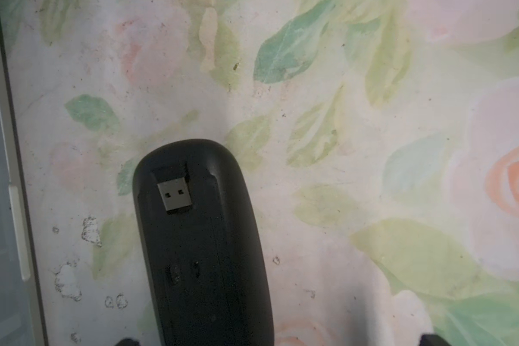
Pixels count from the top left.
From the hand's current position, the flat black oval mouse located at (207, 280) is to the left.
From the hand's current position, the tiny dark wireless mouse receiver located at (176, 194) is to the left.
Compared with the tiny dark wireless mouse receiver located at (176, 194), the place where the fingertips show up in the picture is lower.
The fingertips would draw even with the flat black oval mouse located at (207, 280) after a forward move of 3.0 cm.
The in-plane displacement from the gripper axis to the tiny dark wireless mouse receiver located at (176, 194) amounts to 4.5 cm left and 2.4 cm up.
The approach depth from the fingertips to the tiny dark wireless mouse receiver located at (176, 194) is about 4.7 cm.
